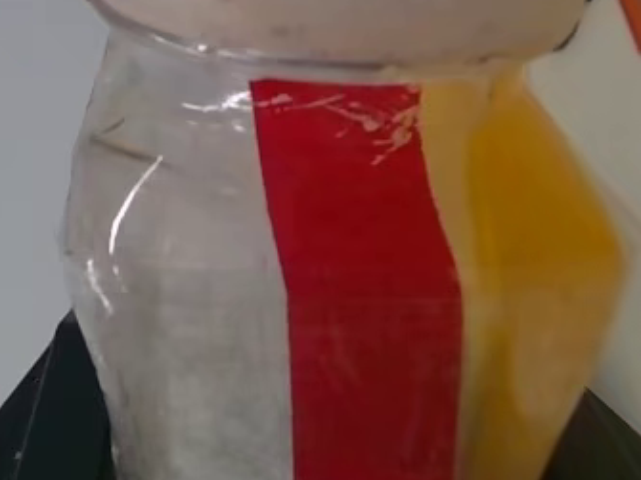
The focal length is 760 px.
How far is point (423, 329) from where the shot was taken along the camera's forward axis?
0.062m

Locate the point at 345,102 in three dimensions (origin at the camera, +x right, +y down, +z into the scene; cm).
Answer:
(0.2, -1.1, 6.3)

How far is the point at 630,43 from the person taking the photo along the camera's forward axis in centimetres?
48.5

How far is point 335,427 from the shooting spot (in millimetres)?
64

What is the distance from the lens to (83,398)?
69 mm

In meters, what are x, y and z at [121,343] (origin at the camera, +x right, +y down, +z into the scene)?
(-0.017, 0.009, 0.063)

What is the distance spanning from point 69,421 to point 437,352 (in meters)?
0.033

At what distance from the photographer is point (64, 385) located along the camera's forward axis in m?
0.070

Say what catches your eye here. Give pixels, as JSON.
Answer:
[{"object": "bottle", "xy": [351, 310]}]

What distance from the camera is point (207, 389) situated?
6.3cm

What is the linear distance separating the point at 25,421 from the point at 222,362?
0.067 feet

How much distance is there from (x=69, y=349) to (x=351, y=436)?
30mm

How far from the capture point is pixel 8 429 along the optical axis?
6.6 centimetres

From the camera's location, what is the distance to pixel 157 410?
0.064 m
